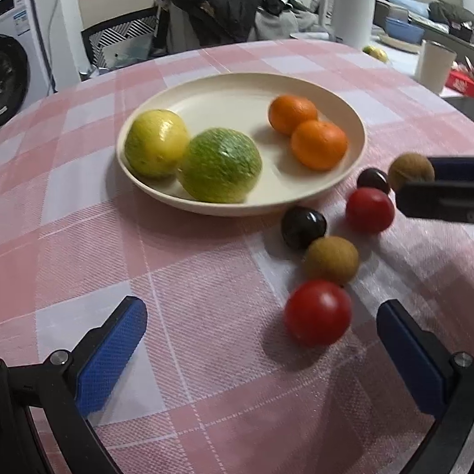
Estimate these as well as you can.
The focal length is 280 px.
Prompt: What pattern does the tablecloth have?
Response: It has a pink and white checked pattern.

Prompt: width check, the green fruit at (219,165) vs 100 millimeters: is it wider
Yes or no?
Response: No.

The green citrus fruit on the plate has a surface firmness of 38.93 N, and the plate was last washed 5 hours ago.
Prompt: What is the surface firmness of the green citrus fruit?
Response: 38.93 N

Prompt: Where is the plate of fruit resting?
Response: It is resting on a table covered with a cloth, in a cluttered indoor room.

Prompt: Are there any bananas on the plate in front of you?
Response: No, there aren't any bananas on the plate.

